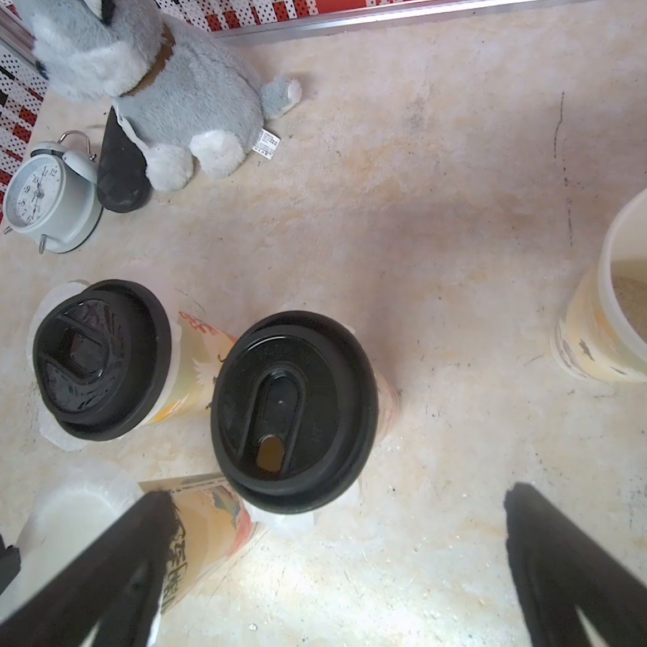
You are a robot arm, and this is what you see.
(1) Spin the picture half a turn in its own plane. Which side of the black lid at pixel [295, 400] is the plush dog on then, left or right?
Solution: right
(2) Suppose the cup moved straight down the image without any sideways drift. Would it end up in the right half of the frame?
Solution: no
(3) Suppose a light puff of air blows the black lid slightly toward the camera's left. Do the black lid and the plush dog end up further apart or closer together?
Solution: closer together
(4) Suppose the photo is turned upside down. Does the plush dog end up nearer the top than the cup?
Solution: no
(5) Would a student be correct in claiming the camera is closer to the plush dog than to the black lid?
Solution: no
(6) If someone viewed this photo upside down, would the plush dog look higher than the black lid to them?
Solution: no
